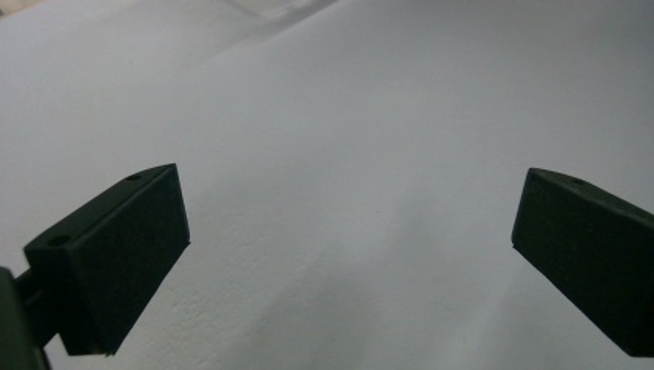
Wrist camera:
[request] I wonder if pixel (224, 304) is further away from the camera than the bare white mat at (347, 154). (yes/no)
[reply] no
